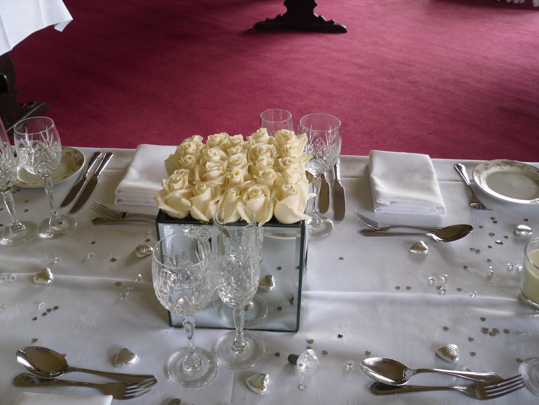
[INFO] width across the folded white napkin seen at (404,183) (mm): 121
[INFO] the silver spoon seen at (406,373) length estimate (mm): 188
[INFO] est. length of the champagne flute seen at (237,283) (mm): 202
[INFO] farthest of the folded white napkin seen at (404,183) and the champagne flute seen at (237,283): folded white napkin
